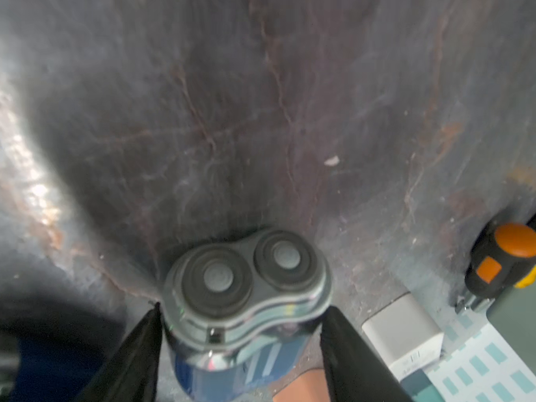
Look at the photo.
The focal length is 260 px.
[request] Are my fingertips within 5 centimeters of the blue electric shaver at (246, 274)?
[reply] Yes
